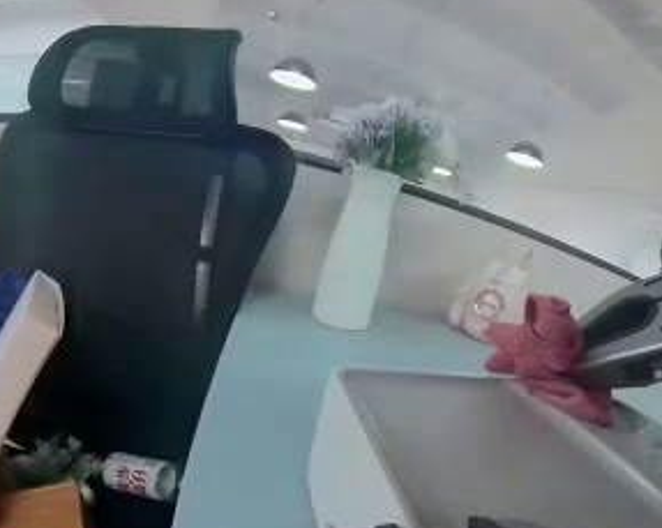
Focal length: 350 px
**Question:** What's the 3D distance the surface at x=510, y=79 to the surface at x=254, y=84?
A: 3.62 metres B: 6.92 metres C: 13.24 metres D: 25.32 metres
**Answer:** A

**Question:** which of the surface at x=580, y=160 and the surface at x=441, y=245 does the camera see from farther away
A: the surface at x=580, y=160 B: the surface at x=441, y=245
**Answer:** A

**Question:** Find the distance between the surface at x=312, y=125 and the camera.
A: 19.89 metres B: 3.06 metres C: 5.71 metres D: 10.66 metres
**Answer:** C

**Question:** How long would a straight line from the surface at x=580, y=160 to the surface at x=559, y=273 be?
A: 6.17 metres B: 4.23 metres
**Answer:** B

**Question:** hey which is further back, the surface at x=510, y=79 or the surface at x=409, y=321
A: the surface at x=409, y=321 B: the surface at x=510, y=79
**Answer:** B

**Question:** Say whether the surface at x=254, y=84 sits closer to the lens than the surface at x=559, y=273 does.
A: No B: Yes
**Answer:** A

**Question:** How long would a straight line from the surface at x=312, y=125 to the surface at x=441, y=245 be?
A: 1.49 metres B: 2.86 metres C: 10.50 metres D: 5.48 metres
**Answer:** D

